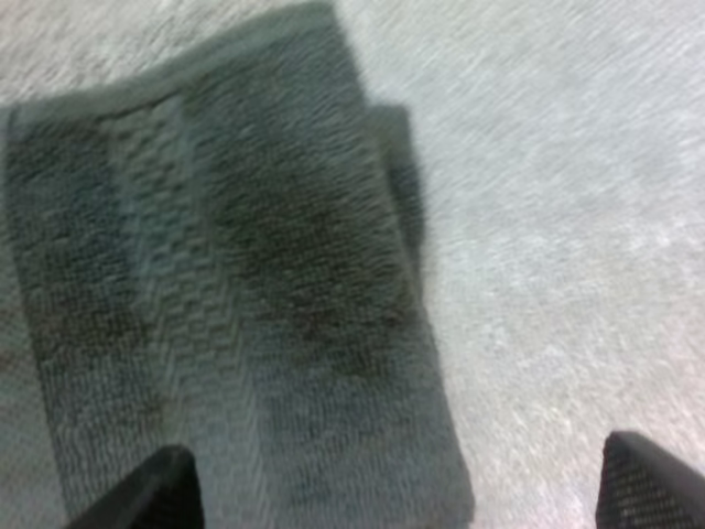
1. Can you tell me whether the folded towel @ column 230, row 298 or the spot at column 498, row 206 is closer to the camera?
folded towel @ column 230, row 298
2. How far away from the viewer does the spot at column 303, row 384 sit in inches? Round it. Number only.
5
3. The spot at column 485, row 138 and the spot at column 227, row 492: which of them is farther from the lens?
spot at column 485, row 138
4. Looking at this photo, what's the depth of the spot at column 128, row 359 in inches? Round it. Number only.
5
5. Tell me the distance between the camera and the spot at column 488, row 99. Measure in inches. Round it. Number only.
9
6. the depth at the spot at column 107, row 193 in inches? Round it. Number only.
5
